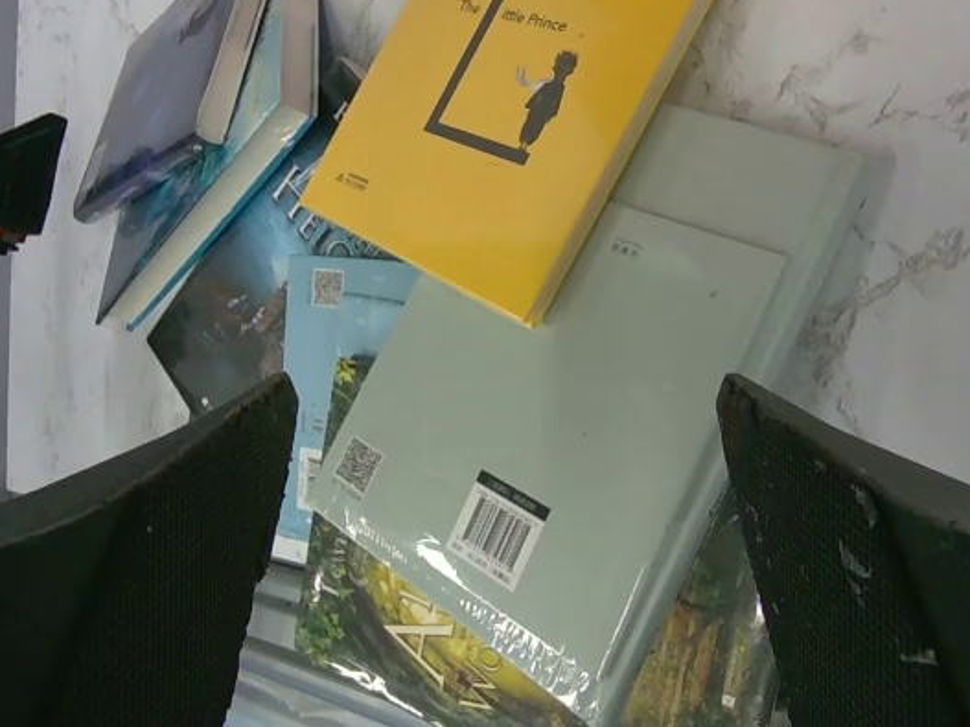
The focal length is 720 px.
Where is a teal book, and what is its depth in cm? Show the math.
Position in the image: (173, 221)
Endpoints: (117, 320), (319, 10)
Size in pixels = √((319 - 117)² + (320 - 10)²) = 370 px
True size ≈ 23.0 cm
Distance = focal length · true size / size in pixels = 720 · 23.0 / 370 = 44.8 cm
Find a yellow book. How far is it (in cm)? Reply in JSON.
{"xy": [481, 148], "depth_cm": 30.4}
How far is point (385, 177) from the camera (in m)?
0.326
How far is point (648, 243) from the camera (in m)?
0.274
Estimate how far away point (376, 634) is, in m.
0.331
